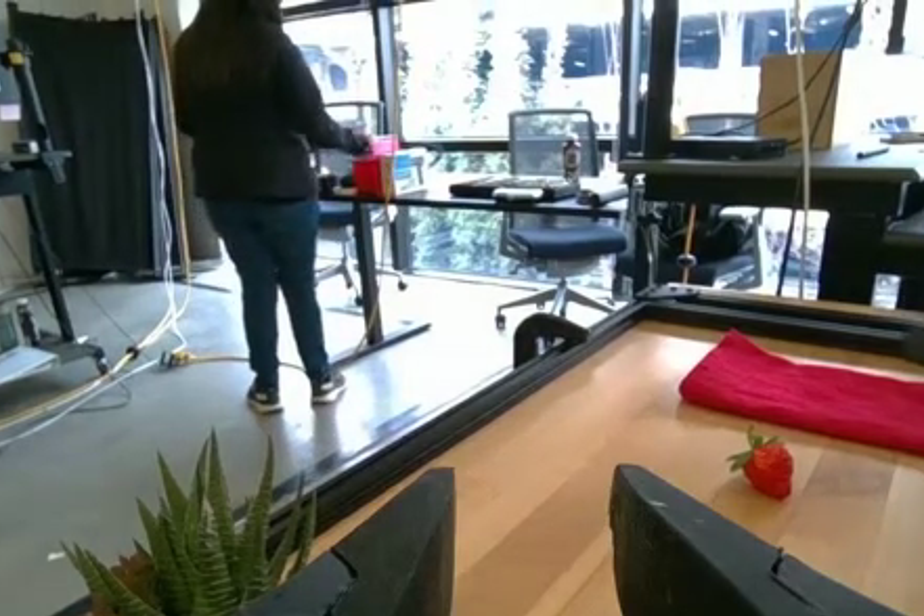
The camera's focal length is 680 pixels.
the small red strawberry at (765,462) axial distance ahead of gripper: 12.4 inches
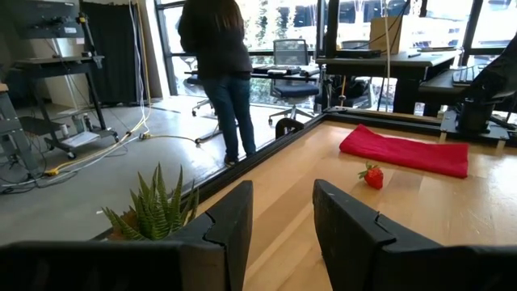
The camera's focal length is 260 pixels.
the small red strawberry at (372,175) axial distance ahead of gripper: 12.4 inches
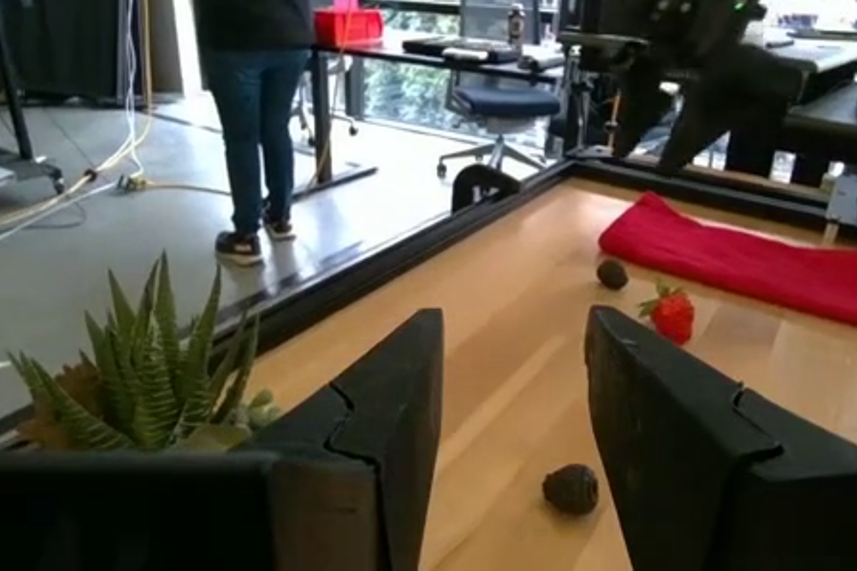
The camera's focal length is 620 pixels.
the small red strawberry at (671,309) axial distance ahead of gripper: 12.7 inches
